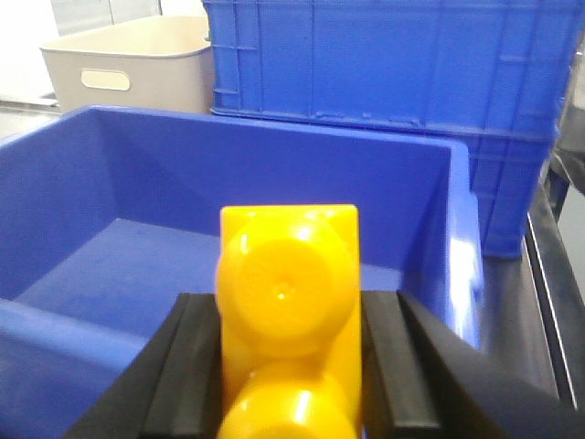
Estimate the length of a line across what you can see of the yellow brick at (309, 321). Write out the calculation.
Actual span ≈ 2.9 cm
Edge pixels: (220, 322), (360, 321)
Apparent span = sqrt((360 - 220)^2 + (322 - 321)^2) = 140 px
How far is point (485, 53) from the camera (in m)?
0.488
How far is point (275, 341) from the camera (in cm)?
8.1
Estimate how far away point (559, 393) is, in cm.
39.9
